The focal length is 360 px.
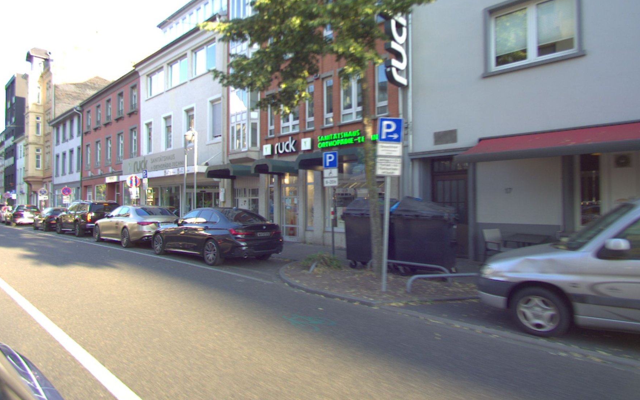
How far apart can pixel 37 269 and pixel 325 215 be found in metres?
8.00

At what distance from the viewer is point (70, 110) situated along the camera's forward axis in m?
37.6

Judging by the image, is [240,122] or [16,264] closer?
[16,264]

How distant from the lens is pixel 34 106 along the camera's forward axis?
129 ft

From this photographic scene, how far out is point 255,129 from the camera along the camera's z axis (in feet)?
54.7

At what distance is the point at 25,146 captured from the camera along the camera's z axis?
46.5 metres

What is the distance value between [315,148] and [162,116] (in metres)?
12.3

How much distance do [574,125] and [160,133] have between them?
19771mm

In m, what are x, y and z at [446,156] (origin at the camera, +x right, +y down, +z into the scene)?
(3.49, -1.16, 9.93)

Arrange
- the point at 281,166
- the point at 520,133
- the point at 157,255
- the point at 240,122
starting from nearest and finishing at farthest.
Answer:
the point at 520,133 → the point at 157,255 → the point at 281,166 → the point at 240,122

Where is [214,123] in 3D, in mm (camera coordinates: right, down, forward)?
(-5092, -3614, 17348)

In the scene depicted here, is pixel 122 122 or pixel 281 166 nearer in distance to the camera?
pixel 281 166

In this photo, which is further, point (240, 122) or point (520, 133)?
point (240, 122)

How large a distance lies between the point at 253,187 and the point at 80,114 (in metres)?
24.4

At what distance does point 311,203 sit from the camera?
13.4 meters

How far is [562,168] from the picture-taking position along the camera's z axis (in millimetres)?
7951

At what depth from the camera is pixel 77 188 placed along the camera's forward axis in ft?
103

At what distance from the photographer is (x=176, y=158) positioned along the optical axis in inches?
672

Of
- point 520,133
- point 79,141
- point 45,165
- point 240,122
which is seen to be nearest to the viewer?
point 520,133

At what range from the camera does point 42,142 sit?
39.7 meters

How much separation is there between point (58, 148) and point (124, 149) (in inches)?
684

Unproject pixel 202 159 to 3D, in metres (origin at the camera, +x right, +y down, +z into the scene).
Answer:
(-5.82, -1.95, 17.73)

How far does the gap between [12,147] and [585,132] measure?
66.7 m
